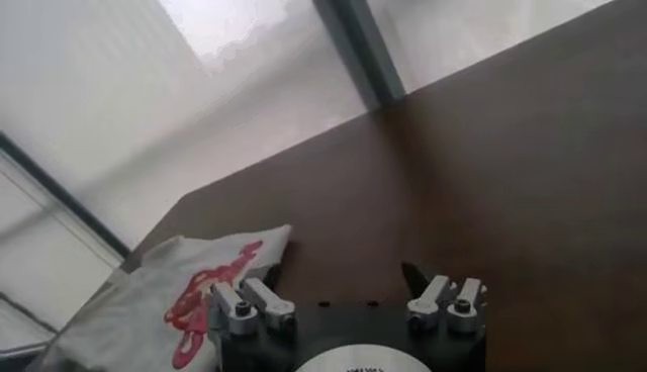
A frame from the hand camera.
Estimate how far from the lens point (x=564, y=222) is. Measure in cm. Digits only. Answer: 22.4
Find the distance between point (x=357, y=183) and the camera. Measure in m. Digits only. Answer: 0.394
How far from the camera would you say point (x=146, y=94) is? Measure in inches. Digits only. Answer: 22.6
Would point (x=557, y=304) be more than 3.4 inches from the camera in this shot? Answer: yep
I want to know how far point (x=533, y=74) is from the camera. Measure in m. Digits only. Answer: 0.391
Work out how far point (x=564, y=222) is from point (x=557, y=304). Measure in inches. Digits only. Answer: 2.5
